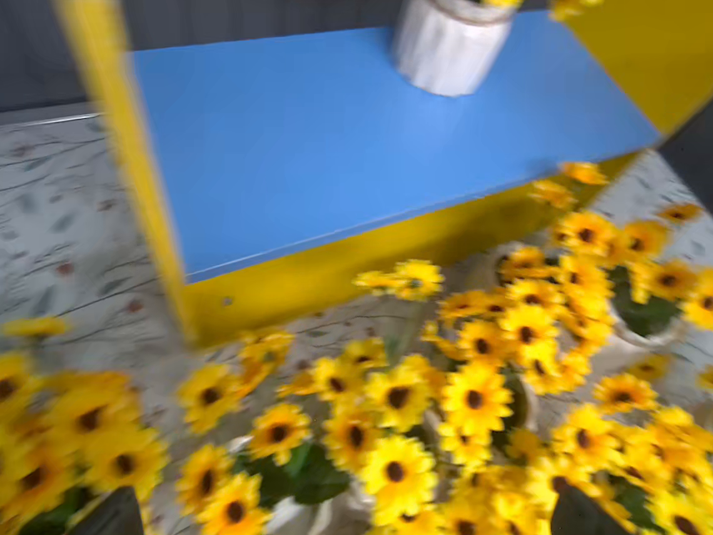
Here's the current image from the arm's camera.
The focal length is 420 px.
the white sunflower pot at x=451, y=35 depth:
34.5 cm.
lateral correction for the white sunflower pot at x=451, y=35:
Right.
required vertical gripper shift to the white sunflower pot at x=451, y=35, wrist frame:
9.2 cm up.
